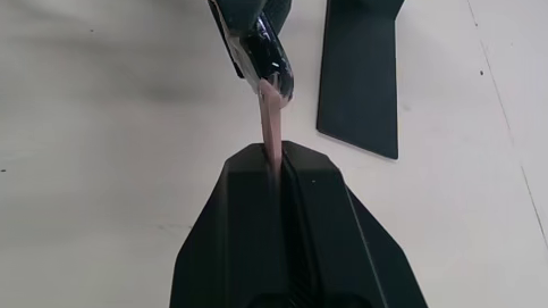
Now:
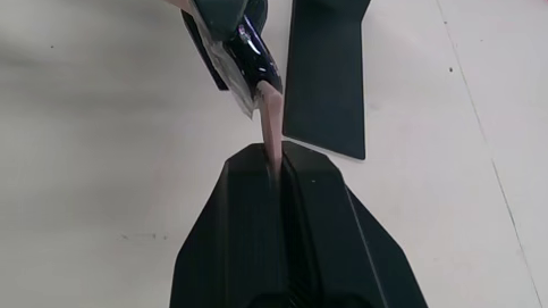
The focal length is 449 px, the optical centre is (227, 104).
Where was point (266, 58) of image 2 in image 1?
moved
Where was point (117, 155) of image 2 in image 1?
[149, 137]
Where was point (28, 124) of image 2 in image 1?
[61, 100]
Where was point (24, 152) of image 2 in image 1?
[55, 129]
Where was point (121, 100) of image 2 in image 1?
[155, 82]
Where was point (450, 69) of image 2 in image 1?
[481, 73]
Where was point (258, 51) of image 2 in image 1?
moved
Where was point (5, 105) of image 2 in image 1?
[38, 79]
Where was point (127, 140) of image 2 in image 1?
[159, 123]
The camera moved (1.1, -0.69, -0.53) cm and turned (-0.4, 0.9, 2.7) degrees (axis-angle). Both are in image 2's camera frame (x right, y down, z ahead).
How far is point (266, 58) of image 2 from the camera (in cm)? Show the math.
Match in image 1: it moved, so can't triangulate
Estimated depth ≈ 9.9 cm
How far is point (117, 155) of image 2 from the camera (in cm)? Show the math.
Match in image 1: (149, 137)
Lens distortion: small
Without the rotation = (149, 137) rotated by (0.4, -0.9, -2.7) degrees = (143, 138)
Shift in x = 143 − 117 = 26 px
Pixels from centre = 143 − 227 = -84 px
Depth = (focal length × move right − pixels from centre × move ahead) ÷ shift = (449 × 1.1 − (-84) × (-0.53)) ÷ 26 = (493.9 − 44.52) ÷ 26 = 449.38 ÷ 26 = 17.3 cm
